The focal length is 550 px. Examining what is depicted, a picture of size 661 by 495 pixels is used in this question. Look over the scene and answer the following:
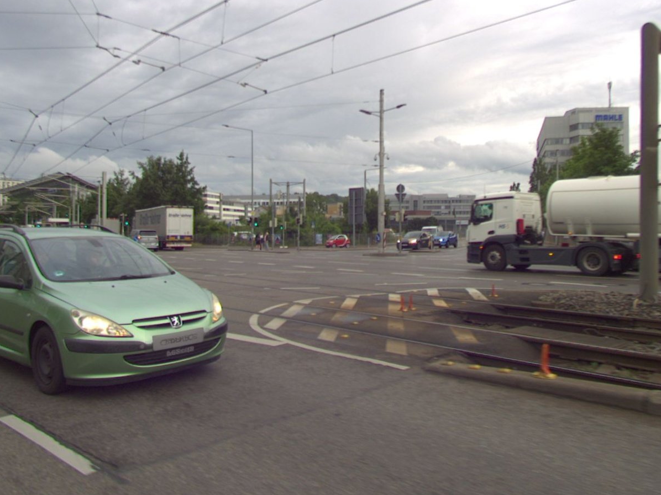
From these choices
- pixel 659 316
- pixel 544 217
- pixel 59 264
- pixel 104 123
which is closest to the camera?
pixel 59 264

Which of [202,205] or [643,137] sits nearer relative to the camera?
[643,137]

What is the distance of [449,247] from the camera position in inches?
2085

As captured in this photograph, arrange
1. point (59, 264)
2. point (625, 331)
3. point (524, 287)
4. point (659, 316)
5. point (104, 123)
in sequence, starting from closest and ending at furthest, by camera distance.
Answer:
1. point (59, 264)
2. point (625, 331)
3. point (659, 316)
4. point (524, 287)
5. point (104, 123)

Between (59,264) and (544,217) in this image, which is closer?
(59,264)

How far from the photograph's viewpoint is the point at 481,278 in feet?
62.6

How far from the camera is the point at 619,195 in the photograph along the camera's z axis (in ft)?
61.0

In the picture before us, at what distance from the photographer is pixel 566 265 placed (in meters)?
19.7

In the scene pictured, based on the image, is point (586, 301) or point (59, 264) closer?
point (59, 264)

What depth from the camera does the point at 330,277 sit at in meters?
19.8

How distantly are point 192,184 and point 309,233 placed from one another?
59.0 ft

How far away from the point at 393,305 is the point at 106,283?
6.92m

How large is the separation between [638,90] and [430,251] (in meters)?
32.5

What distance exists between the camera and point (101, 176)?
54.2 metres

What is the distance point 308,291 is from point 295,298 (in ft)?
6.64

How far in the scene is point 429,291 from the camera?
14.1 m

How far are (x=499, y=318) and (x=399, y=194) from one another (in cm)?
2849

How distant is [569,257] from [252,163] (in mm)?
37444

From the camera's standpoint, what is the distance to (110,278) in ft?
21.0

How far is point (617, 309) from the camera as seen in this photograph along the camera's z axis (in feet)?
35.7

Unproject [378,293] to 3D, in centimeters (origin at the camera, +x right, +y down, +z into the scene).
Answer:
(123, 114, 1435)

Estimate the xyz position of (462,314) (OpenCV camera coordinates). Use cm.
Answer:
(249, 123, 1058)

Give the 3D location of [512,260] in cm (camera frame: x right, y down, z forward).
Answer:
(688, 46, 2112)
